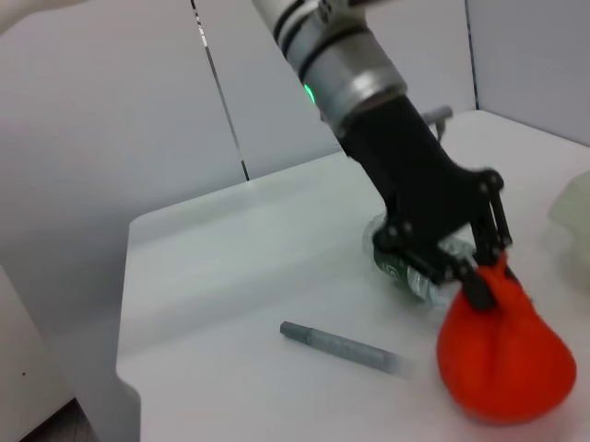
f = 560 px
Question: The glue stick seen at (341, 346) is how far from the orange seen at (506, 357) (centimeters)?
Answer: Roughly 15.3 centimeters in a straight line.

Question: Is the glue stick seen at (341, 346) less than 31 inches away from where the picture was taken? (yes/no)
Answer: yes

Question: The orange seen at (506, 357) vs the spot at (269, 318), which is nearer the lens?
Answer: the orange seen at (506, 357)

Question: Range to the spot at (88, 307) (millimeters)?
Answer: 912 millimeters, roughly.

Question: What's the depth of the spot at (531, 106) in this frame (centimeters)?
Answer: Roughly 79.7 centimeters.

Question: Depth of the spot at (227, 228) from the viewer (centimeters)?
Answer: Estimated at 74.6 centimeters.

